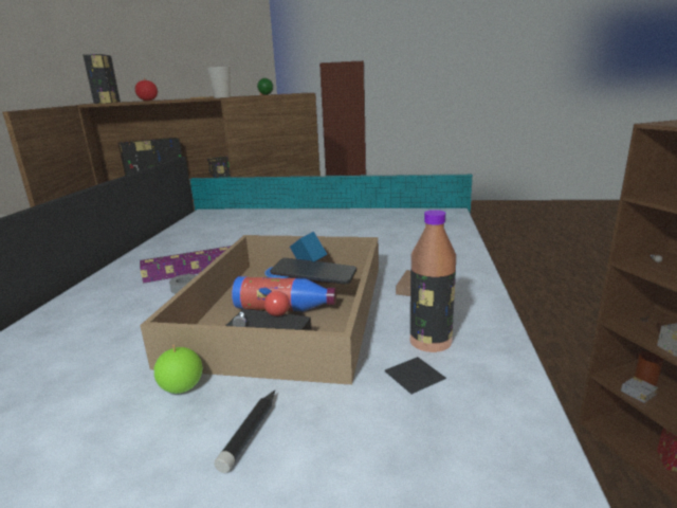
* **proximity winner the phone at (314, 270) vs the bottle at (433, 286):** The bottle
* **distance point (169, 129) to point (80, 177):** 450 millimetres
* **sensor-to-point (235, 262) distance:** 935 millimetres
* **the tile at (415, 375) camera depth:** 616 millimetres
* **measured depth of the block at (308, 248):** 864 millimetres
